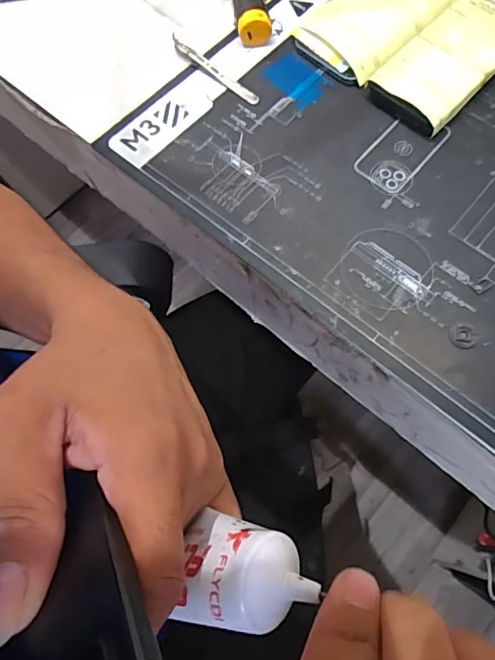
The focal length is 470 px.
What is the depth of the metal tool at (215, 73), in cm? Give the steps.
Edges: (172, 39), (257, 103)
Actual size across the view ≈ 10.0 cm
Size in pixels = √((257 - 172)² + (103 - 39)²) = 106 px
Distance = focal length · actual size / size in pixels = 470 · 10.0 / 106 = 44.3 cm
